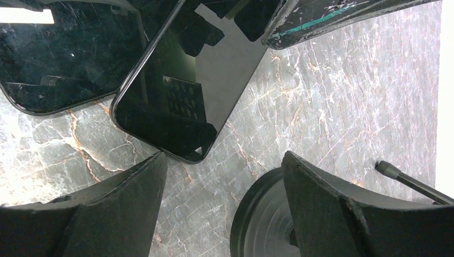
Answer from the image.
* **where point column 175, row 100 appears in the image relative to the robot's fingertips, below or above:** above
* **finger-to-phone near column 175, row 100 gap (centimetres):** 4.6
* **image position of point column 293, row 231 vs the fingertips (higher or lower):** lower
